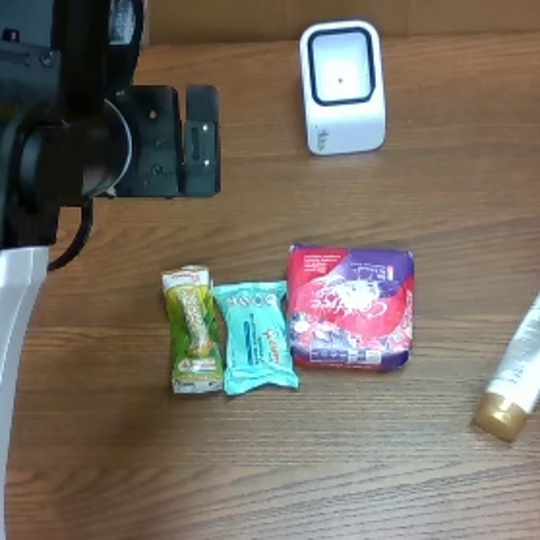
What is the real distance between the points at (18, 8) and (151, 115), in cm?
13.4
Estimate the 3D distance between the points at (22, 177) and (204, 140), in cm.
19.5
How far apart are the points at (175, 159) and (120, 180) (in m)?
0.04
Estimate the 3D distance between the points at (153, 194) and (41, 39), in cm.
14.8
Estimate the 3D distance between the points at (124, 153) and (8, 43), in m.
0.11
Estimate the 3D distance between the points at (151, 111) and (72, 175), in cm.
13.7
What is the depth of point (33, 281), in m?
0.40
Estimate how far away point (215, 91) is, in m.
0.55
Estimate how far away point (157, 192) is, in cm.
53.8
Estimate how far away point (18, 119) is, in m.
0.36
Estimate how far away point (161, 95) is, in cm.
52.4
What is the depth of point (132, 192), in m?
0.54
